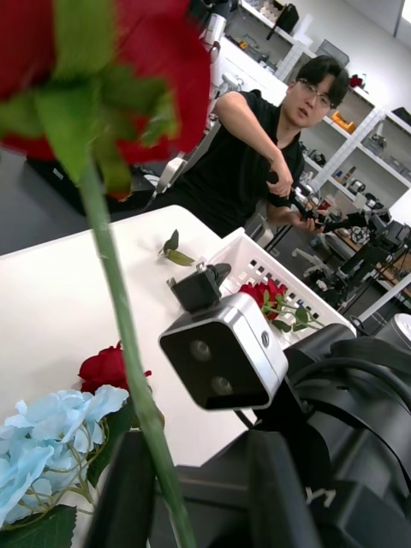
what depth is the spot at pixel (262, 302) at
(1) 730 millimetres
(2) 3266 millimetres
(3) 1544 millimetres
(1) 730 millimetres
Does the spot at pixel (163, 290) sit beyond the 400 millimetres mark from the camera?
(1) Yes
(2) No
(1) Yes
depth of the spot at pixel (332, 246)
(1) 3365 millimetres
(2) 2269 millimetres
(1) 3365 millimetres
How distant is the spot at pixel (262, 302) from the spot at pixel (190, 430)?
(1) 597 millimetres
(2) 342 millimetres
(2) 342 millimetres
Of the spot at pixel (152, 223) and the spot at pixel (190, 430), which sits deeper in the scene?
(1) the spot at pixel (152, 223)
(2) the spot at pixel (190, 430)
(1) the spot at pixel (152, 223)
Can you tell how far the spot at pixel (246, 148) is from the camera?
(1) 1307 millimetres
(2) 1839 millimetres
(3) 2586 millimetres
(1) 1307 millimetres
